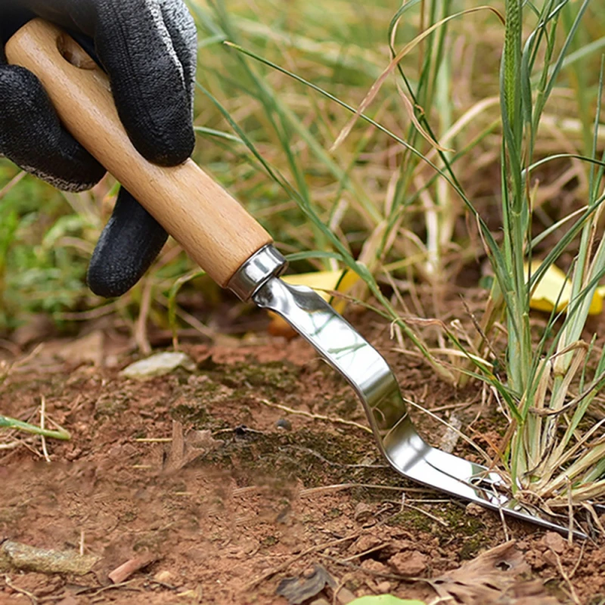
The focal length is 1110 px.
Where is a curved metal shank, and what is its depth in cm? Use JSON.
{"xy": [374, 388], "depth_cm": 42.5}
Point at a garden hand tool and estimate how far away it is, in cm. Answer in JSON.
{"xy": [251, 265], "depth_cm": 43.3}
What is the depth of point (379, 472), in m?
0.44
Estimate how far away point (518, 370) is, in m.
0.42
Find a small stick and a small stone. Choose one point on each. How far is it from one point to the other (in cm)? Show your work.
Small stick: pixel (297, 559), depth ≈ 39.5 cm
Small stone: pixel (158, 365), depth ≈ 53.3 cm
Difference across the image ≈ 9.1 cm
Depth difference = 53.3 - 39.5 = 13.8 cm
Straight-line distance = √(difference across the image² + depth difference²) = √(9.1² + 13.8²) = 16.5 cm
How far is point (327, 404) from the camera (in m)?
0.49
